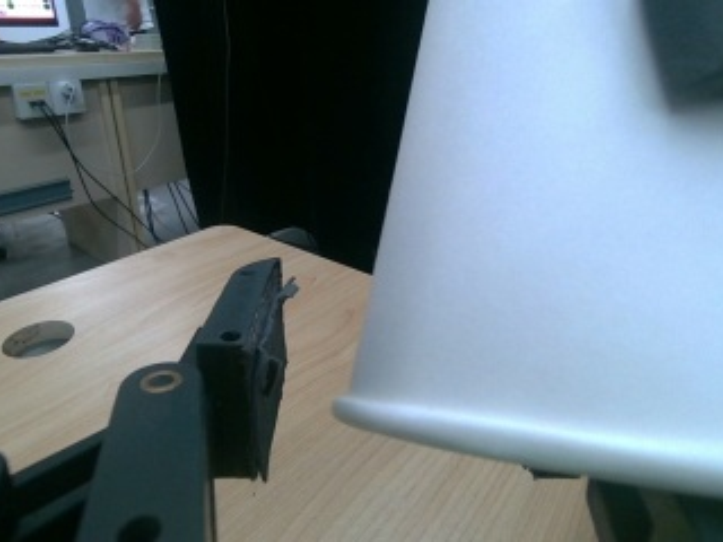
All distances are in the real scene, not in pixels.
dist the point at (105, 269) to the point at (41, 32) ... 1.49 m
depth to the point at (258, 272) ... 0.10 m
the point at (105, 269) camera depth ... 0.46 m
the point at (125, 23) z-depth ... 1.57 m
